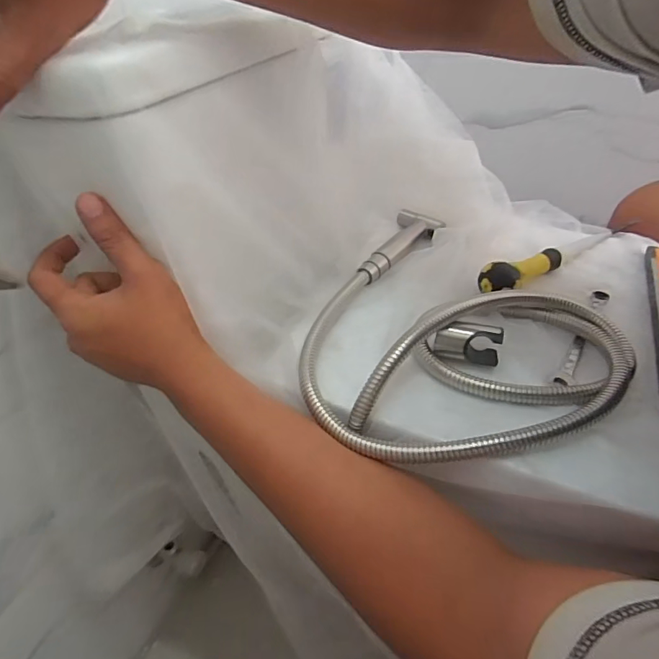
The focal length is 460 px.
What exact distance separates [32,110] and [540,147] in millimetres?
702

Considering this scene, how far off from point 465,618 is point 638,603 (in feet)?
0.276

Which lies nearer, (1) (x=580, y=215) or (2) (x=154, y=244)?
(2) (x=154, y=244)

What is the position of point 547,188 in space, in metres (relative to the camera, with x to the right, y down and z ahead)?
(0.365, -0.236, 0.774)

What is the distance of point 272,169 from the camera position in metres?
0.365

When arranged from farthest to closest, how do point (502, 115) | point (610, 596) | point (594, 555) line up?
point (502, 115)
point (594, 555)
point (610, 596)

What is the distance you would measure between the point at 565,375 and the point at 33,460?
447mm

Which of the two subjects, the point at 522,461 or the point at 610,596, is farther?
the point at 522,461

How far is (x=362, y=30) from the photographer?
0.329 meters

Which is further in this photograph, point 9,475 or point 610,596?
point 9,475

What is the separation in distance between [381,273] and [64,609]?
1.531ft

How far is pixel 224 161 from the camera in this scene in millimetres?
330

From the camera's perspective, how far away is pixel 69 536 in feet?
1.474

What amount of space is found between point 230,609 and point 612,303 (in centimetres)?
62.6

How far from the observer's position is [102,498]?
451 mm

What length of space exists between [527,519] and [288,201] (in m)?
0.293

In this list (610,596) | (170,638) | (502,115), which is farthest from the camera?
(502,115)

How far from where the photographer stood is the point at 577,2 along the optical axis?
0.854 ft

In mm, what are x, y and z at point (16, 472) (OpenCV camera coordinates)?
(-263, 120, 388)

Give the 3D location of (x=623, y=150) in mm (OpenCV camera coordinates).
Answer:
(440, -268, 692)

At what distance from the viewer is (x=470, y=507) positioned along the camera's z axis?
1.038 feet

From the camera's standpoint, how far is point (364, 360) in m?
0.378

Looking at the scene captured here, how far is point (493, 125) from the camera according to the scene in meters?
0.730
